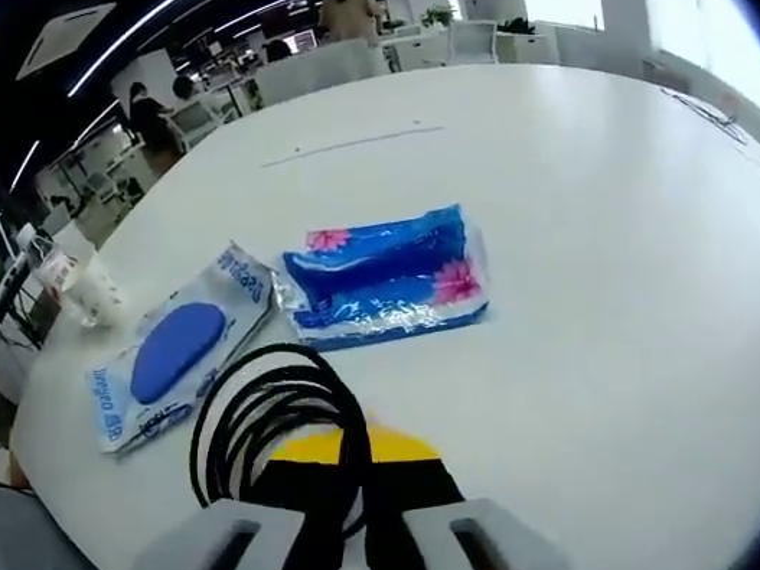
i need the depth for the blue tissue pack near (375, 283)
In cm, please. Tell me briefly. Maybe 20.2 cm.
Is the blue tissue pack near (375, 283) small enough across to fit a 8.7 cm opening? No.
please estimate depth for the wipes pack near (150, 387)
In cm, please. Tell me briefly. Roughly 20.2 cm from the viewpoint.
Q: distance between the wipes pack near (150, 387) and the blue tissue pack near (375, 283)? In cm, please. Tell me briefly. 19.5 cm
